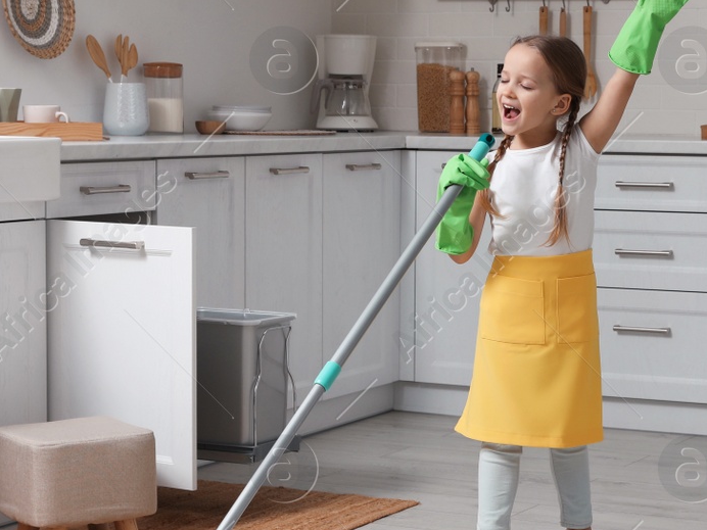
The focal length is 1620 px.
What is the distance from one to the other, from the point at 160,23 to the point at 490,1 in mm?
1143

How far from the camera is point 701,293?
4.41 meters

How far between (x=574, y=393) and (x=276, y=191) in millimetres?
1508

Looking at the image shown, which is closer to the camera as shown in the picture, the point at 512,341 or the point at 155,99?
the point at 512,341

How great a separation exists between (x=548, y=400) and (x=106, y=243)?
1.07m

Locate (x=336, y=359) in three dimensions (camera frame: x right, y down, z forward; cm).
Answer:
(-3, 15, 257)

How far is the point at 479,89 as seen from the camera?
207 inches

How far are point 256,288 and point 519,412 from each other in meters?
1.37

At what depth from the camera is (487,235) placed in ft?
15.3

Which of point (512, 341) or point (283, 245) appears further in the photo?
point (283, 245)

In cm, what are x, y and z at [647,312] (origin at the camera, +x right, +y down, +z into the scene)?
(82, 13, 450)

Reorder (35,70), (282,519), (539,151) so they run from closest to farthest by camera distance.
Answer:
(539,151) → (282,519) → (35,70)

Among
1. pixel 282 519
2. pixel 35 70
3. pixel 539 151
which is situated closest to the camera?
pixel 539 151

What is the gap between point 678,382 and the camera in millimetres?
4491

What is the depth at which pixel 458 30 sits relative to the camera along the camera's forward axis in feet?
17.5

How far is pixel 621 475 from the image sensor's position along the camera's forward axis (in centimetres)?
403

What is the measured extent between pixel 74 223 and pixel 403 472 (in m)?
1.09

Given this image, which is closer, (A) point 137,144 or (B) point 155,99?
(A) point 137,144

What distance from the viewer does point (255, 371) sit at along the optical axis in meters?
3.66

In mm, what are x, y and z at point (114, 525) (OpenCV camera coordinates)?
(-483, 530, 3350)

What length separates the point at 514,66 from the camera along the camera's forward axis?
2.92 metres

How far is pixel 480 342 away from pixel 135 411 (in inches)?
32.8

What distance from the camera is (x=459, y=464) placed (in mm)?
4171
